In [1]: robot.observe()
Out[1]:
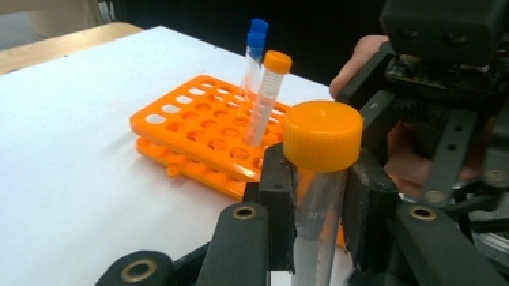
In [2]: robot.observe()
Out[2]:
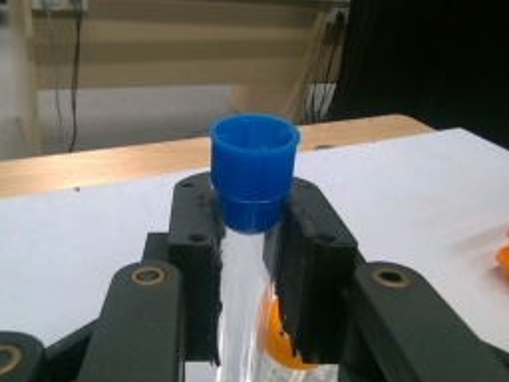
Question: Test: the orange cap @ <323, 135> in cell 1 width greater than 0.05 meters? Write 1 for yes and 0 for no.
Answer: 0

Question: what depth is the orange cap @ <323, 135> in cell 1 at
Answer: 0.083 meters

